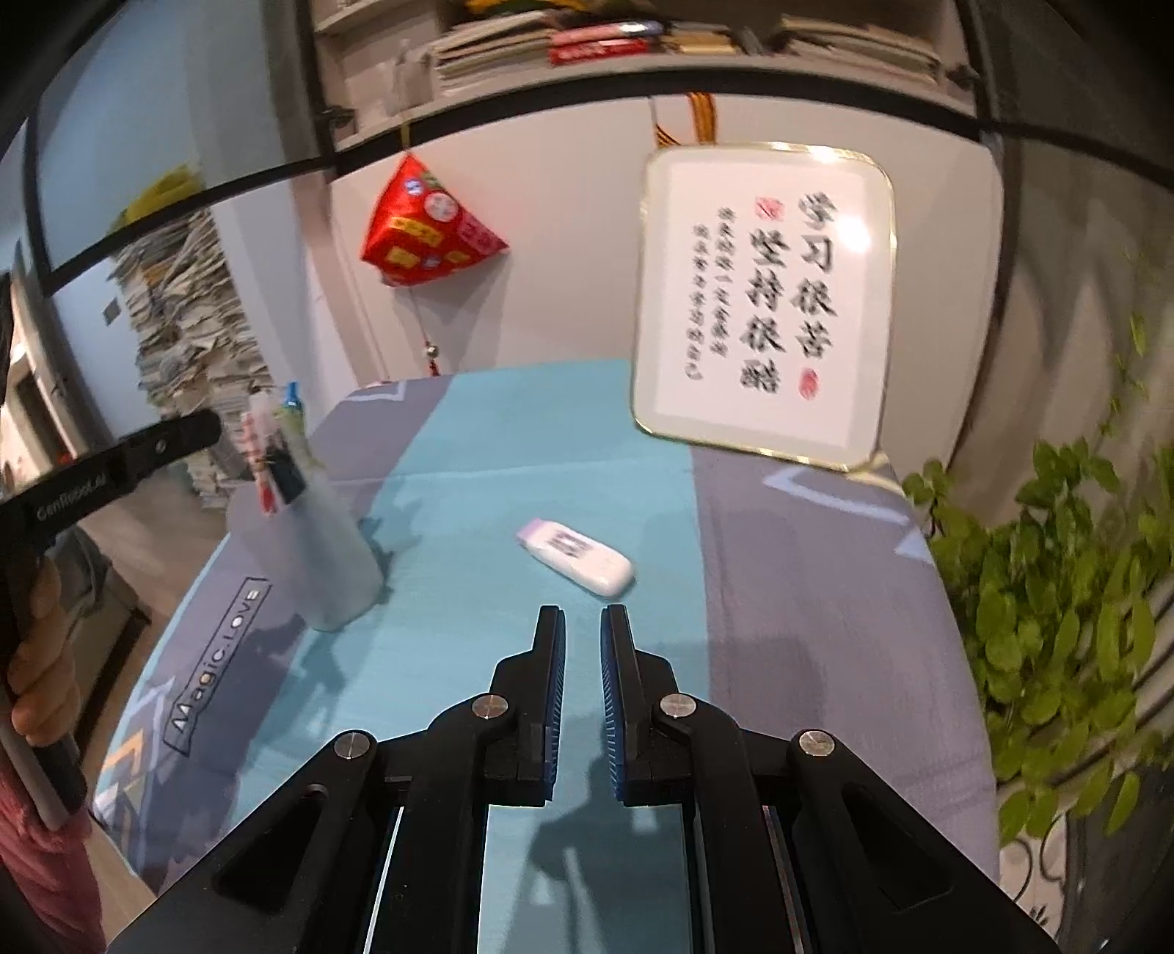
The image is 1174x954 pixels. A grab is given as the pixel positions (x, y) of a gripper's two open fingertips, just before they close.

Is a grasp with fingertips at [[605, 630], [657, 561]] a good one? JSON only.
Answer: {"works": false, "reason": "slips"}

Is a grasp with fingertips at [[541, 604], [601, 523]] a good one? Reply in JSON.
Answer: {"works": true}

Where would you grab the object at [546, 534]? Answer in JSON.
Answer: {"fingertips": [[546, 586], [597, 537]]}

